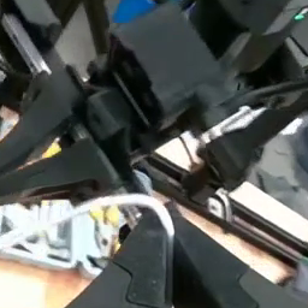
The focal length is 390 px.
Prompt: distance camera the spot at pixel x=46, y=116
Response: Approx. 191 millimetres

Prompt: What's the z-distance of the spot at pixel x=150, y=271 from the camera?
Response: Approx. 71 millimetres

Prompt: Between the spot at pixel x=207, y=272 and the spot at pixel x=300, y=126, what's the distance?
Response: Approx. 2369 millimetres

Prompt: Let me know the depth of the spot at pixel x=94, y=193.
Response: Approx. 205 millimetres

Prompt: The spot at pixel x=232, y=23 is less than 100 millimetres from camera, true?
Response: No

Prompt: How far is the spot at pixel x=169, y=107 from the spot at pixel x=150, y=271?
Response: Approx. 104 millimetres

